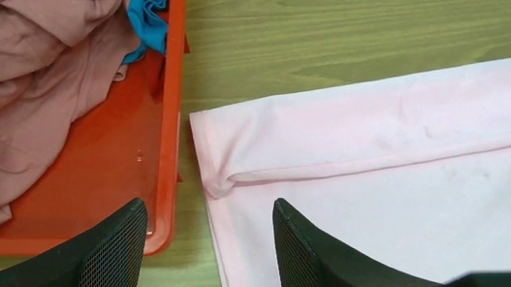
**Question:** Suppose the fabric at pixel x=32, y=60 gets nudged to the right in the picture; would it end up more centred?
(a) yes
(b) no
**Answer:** a

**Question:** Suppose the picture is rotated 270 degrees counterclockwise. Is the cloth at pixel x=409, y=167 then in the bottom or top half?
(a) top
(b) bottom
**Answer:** b

